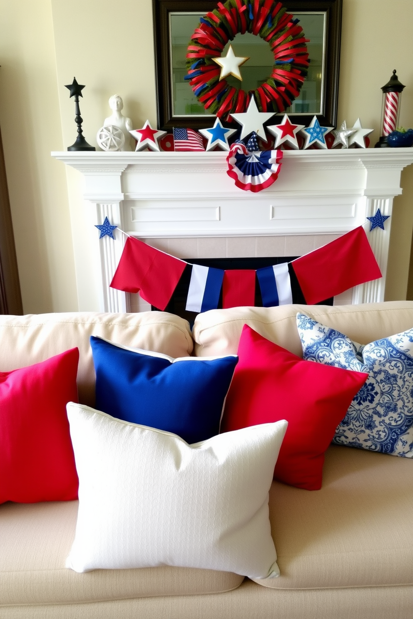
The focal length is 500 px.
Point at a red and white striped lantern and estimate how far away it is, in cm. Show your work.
Position in the image: (390, 107)
Endpoints: (384, 146), (395, 69)
Apparent size = sqrt((395 - 384)^2 + (146 - 69)^2) = 78 px
True size ≈ 40.0 cm
Depth = focal length * true size / apparent size = 500 * 40.0 / 78 = 256.4 cm
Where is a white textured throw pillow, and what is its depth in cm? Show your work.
Position in the image: (172, 497)
Endpoints: (79, 484), (267, 510)
Apparent size = sqrt((267 - 79)^2 + (510 - 484)^2) = 190 px
True size ≈ 46.9 cm
Depth = focal length * true size / apparent size = 500 * 46.9 / 190 = 123.4 cm
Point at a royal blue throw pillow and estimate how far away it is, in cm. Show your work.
Position in the image: (162, 389)
Endpoints: (96, 372), (224, 402)
Apparent size = sqrt((224 - 96)^2 + (402 - 372)^2) = 131 px
True size ≈ 37.0 cm
Depth = focal length * true size / apparent size = 500 * 37.0 / 131 = 141.2 cm
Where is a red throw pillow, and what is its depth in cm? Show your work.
Position in the image: (292, 402)
Endpoints: (242, 330), (320, 486)
Apparent size = sqrt((320 - 242)^2 + (486 - 330)^2) = 174 px
True size ≈ 50.8 cm
Depth = focal length * true size / apparent size = 500 * 50.8 / 174 = 146.0 cm
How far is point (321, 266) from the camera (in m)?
2.777
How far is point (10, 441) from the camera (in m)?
1.374
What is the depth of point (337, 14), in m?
2.554
